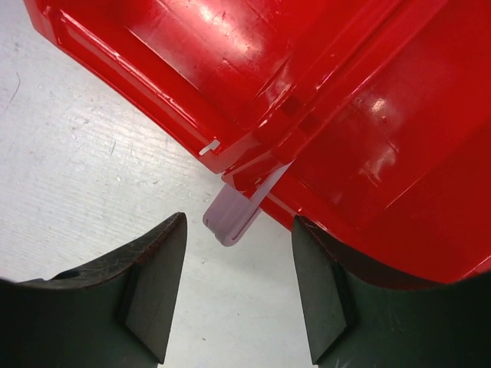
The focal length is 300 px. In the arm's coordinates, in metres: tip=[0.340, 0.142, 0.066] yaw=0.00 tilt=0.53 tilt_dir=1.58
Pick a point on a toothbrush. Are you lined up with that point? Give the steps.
Toothbrush: at (230, 218)
Spot straight below the gripper: (238, 218)
Gap right in the picture ≈ -0.004 m
Gap up in the picture ≈ -0.001 m
Picture right, in the arm's axes = (cos(yaw), sin(yaw)) = (cos(0.00), sin(0.00)) = (1.000, 0.000)
Picture up, in the arm's axes = (-sin(yaw), cos(yaw)) = (0.000, 1.000)
Move = gap right × picture right + gap up × picture up = -0.004 × (1.000, 0.000) + (-0.001) × (0.000, 1.000) = (-0.004, -0.001) m
New position = tip + move = (0.340, 0.142) + (-0.004, -0.001) = (0.336, 0.141) m
Distance to move = √((-0.004)² + (-0.001)²) = 0.004 m
Lined up (within 0.02 m)? 0.004 < 0.02, so yes
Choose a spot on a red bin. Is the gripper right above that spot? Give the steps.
Red bin: at (344, 93)
Spot straight below the gripper: (238, 218)
Gap right in the picture ≈ 0.040 m
Gap up in the picture ≈ 0.062 m
Picture right, in the arm's axes = (cos(yaw), sin(yaw)) = (cos(0.00), sin(0.00)) = (1.000, 0.000)
Picture up, in the arm's axes = (-sin(yaw), cos(yaw)) = (0.000, 1.000)
Move = gap right × picture right + gap up × picture up = 0.040 × (1.000, 0.000) + 0.062 × (0.000, 1.000) = (0.040, 0.062) m
New position = tip + move = (0.340, 0.142) + (0.040, 0.062) = (0.380, 0.204) m
Distance to move = √(0.040² + 0.062²) = 0.074 m
Lined up (within 0.02 m)? 0.074 ≥ 0.02, so no
